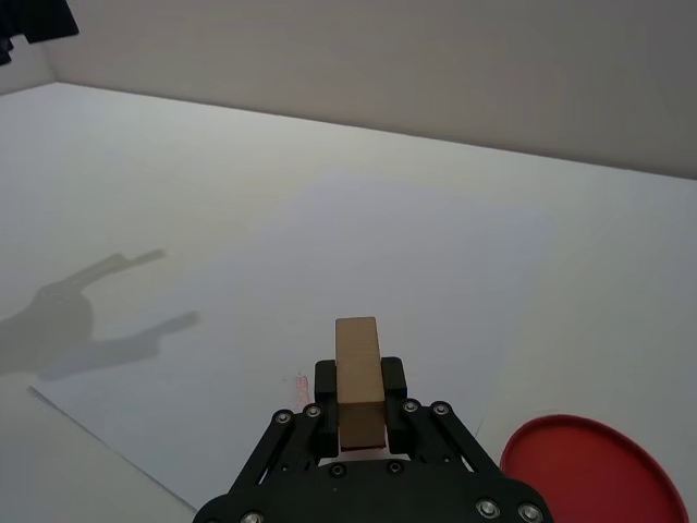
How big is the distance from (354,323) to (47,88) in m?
0.78

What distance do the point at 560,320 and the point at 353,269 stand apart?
0.13 meters

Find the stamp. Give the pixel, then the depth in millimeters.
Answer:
(359,374), 166 millimeters

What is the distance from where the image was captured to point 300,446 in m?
0.13

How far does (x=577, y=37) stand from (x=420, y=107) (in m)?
0.15

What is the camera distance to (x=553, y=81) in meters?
0.39

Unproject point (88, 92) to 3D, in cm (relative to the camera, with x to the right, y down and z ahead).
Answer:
(-40.8, -26.9, 67.2)

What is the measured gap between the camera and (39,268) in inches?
11.88

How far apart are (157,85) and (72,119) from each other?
0.13m

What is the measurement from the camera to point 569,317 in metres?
0.25

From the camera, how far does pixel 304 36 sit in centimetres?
47.8

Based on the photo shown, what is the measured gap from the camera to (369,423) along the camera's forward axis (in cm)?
16.3

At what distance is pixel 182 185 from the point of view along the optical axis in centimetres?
39.8

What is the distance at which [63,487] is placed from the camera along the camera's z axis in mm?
180

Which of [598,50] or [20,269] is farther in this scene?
[598,50]

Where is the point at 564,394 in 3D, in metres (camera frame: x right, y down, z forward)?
(0.107, 0.065, 0.209)

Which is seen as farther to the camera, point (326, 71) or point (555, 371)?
point (326, 71)

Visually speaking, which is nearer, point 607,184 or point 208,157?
point 607,184

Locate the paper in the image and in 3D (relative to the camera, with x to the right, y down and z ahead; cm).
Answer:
(380, 251), at (2.4, -0.8, 30.6)
